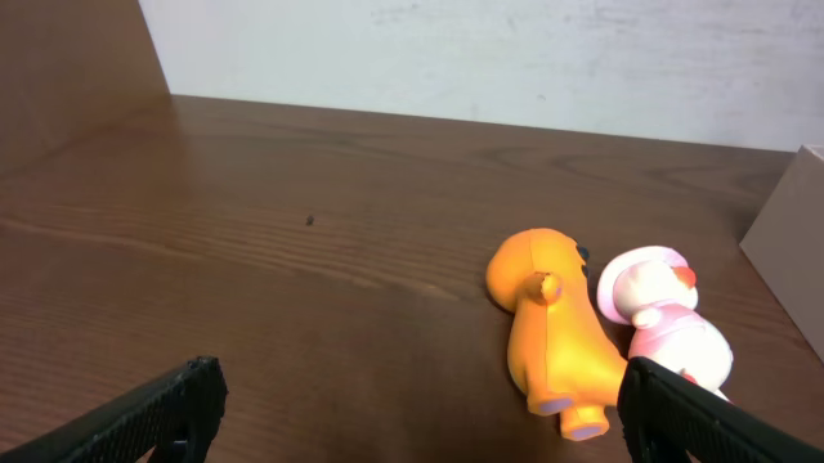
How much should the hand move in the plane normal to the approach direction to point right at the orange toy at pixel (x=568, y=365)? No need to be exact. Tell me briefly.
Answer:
Move the gripper 8 cm right and 9 cm down.
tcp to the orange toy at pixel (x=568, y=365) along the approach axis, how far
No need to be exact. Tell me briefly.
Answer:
10 cm along the approach axis.
